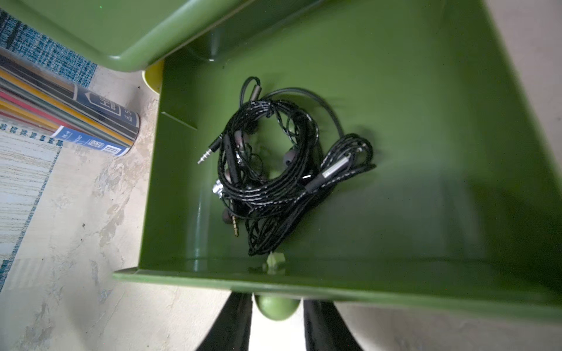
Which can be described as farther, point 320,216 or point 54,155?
point 54,155

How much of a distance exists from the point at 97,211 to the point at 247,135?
0.285 metres

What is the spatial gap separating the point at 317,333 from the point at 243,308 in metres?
0.028

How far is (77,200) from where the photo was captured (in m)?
0.327

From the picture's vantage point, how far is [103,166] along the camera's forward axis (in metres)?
0.313

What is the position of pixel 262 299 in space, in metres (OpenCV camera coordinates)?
(-0.007, 0.052, 0.087)

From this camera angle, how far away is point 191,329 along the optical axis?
0.536ft

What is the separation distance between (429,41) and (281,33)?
0.103 m

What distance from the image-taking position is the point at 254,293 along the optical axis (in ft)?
0.267

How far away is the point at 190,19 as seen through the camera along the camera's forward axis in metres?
0.109

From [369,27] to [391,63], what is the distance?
0.030 meters

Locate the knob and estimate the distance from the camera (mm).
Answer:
[276, 309], 87 mm

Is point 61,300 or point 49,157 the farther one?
point 49,157

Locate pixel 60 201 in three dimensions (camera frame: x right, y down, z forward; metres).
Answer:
(-0.400, 0.047, 0.363)

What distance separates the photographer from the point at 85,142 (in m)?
0.248

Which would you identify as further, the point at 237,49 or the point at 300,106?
the point at 237,49

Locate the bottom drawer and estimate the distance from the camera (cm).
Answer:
(426,121), 9.8 cm

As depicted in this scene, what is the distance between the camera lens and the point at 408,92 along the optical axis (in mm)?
104

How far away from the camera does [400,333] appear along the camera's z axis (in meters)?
0.103

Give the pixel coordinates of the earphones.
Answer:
[283,170]
